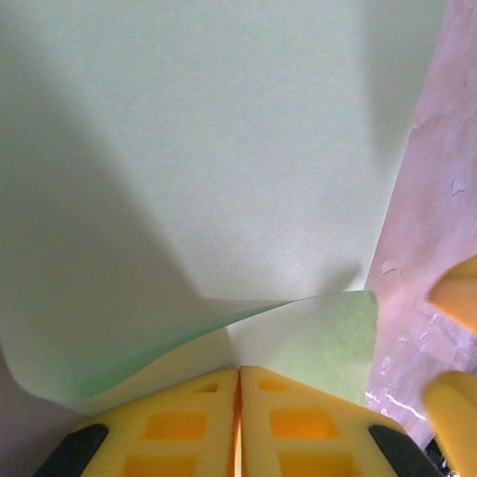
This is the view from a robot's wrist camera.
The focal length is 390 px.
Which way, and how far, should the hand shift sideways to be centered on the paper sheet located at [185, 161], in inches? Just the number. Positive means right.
-0.3
